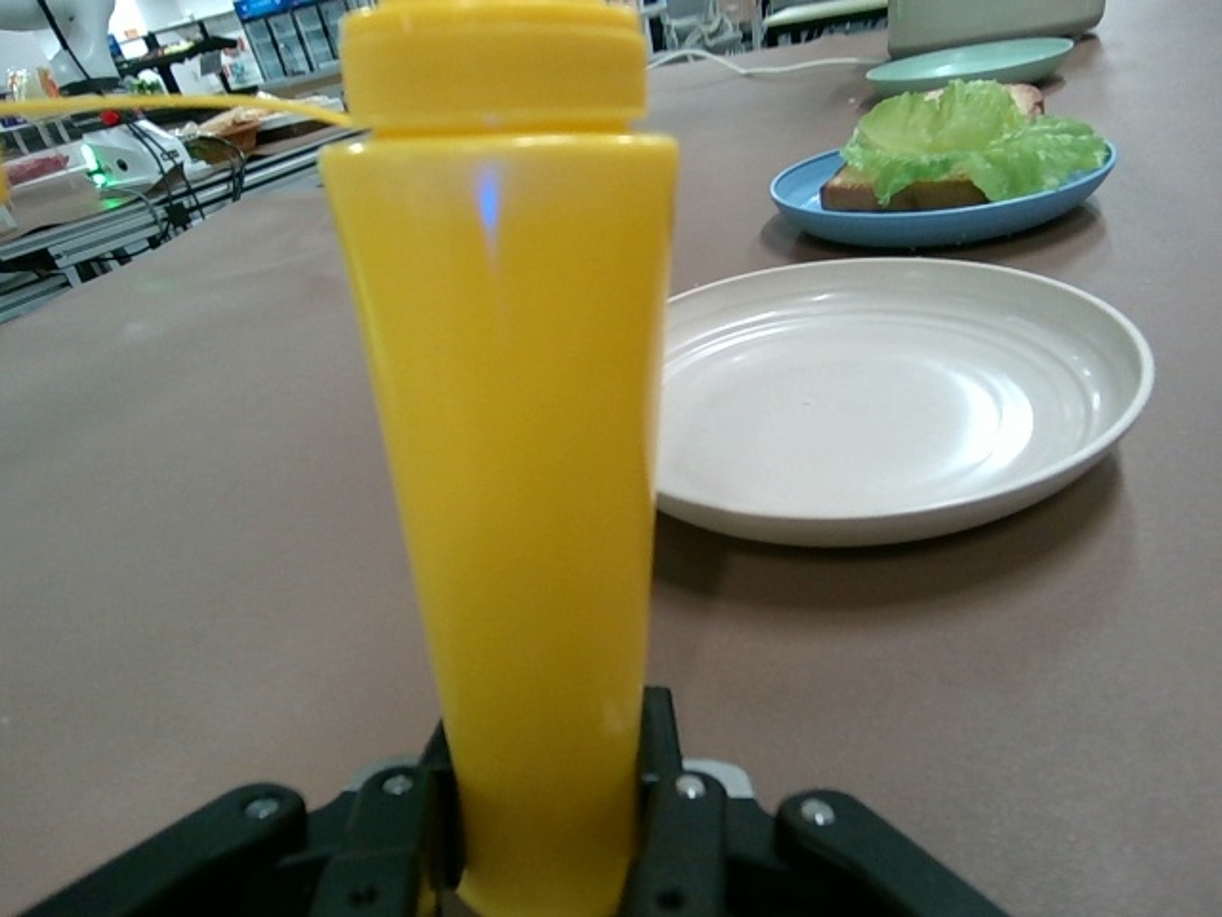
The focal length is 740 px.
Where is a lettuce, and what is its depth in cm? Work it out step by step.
Pixel: (969, 132)
Opposite edges: (846, 144), (1098, 136)
Size in the image = √((1098 − 846)² + (144 − 136)²) = 252 px
Real size ≈ 14.4 cm
Distance = focal length × real size ÷ size in the image = 740 × 14.4 ÷ 252 = 42.3 cm
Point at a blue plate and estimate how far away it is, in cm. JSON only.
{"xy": [1007, 220], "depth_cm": 38.3}
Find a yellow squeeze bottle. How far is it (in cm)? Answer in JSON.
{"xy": [503, 205], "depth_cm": 6.9}
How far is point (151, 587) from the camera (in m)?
0.271
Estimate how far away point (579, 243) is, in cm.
7.3
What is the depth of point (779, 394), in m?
0.295
